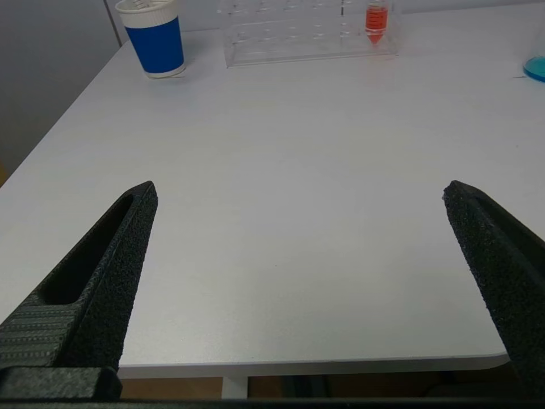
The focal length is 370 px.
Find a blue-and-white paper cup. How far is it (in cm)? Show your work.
Position in the image: (157, 37)
Edges: (130, 40), (180, 34)
Span in the image = sqrt((180 - 130)**2 + (40 - 34)**2) = 50 px
Real span ~ 6.8 cm
Depth = focal length * real span / span in the image = 370 * 6.8 / 50 = 50.3 cm
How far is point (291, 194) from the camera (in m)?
0.32
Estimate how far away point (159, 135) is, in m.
0.41
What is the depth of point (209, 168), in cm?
35.3
